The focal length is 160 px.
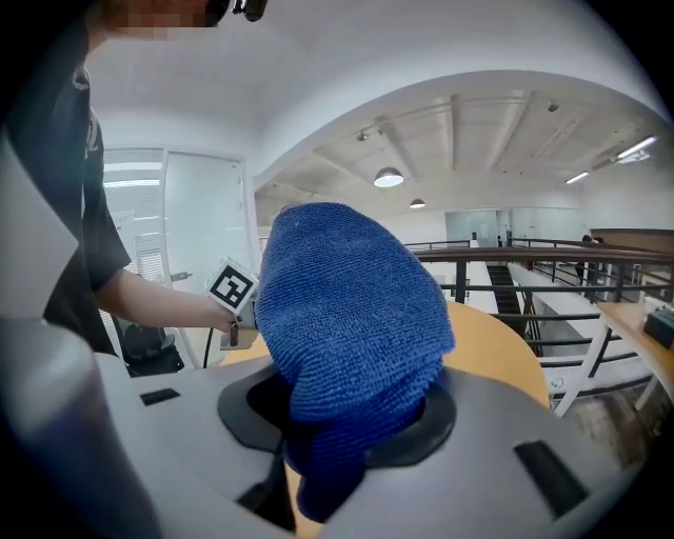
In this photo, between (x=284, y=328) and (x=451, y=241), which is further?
(x=451, y=241)

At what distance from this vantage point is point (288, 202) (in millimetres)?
4387

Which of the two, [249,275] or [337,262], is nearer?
[337,262]

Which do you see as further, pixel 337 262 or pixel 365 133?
pixel 365 133

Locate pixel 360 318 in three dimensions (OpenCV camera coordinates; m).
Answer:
(0.010, 0.019, 0.065)

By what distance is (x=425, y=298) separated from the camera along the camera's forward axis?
0.226ft

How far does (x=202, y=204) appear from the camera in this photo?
136.9 centimetres

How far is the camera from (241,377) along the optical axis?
0.06 meters

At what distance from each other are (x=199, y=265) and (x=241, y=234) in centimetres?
60.8

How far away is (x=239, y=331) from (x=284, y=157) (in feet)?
6.27

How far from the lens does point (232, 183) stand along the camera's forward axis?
1.59 m

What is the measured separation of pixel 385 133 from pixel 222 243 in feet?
11.53

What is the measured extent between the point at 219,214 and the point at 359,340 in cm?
210.7

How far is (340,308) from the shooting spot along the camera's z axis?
6.6 centimetres

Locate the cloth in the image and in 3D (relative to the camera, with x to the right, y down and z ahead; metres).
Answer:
(347, 306), at (0.004, 0.015, 0.067)

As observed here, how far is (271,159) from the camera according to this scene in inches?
62.01

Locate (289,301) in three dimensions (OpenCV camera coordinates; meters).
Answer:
(-0.021, 0.013, 0.069)

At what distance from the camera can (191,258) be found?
4.320 feet
